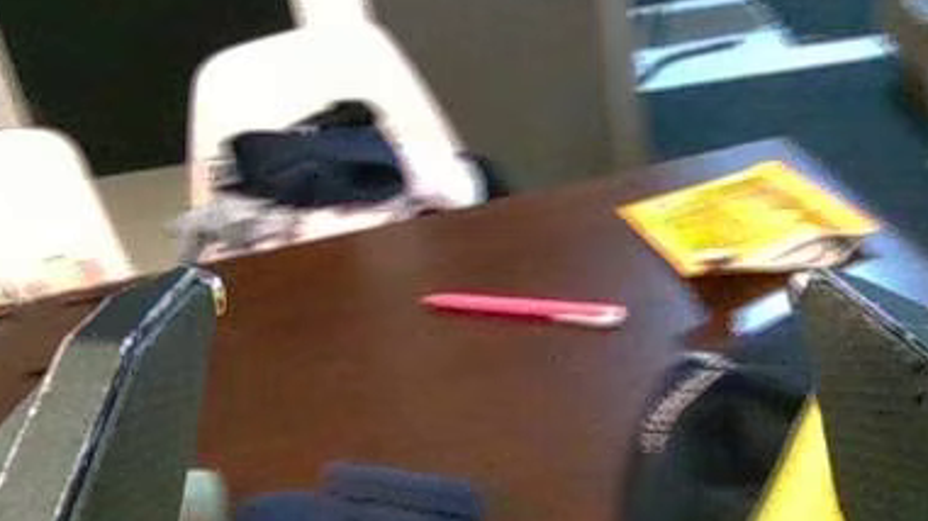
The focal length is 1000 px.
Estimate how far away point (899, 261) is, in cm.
57.6
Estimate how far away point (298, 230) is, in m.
1.08
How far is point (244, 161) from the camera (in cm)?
113.9
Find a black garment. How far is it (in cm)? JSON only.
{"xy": [330, 157], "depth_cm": 111.0}
